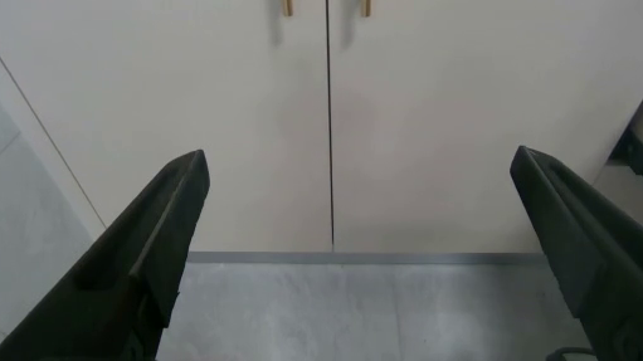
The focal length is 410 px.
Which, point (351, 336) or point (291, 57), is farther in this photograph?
point (351, 336)

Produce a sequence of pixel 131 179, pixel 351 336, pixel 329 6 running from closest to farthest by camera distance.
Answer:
pixel 329 6 < pixel 131 179 < pixel 351 336

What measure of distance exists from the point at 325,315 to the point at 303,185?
0.302m

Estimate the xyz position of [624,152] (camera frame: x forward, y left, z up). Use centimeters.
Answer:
(59.3, -44.4, 4.1)

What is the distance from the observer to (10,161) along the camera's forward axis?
0.565 metres

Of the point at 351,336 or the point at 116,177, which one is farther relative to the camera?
the point at 351,336

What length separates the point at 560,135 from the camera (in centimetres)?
57.4

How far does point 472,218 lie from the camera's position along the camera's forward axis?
2.307ft

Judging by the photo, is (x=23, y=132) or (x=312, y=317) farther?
(x=312, y=317)

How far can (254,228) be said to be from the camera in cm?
73.0

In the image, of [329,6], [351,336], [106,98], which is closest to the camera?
[329,6]

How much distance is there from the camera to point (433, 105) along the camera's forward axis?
0.542 meters

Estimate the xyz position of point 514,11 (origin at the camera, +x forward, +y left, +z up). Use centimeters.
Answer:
(45.2, -21.3, 18.7)

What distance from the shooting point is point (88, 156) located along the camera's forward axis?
61.1cm

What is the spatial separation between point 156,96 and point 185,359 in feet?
1.561

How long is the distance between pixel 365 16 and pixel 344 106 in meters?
0.122

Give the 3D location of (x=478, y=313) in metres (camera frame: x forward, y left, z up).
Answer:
(0.800, -0.307, -0.260)

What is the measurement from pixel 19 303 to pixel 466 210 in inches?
26.95

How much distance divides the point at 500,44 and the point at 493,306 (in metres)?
0.543

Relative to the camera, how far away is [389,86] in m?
0.523

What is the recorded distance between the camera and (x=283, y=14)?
44.7 cm

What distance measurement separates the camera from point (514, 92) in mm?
526

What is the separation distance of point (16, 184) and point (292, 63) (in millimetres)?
419
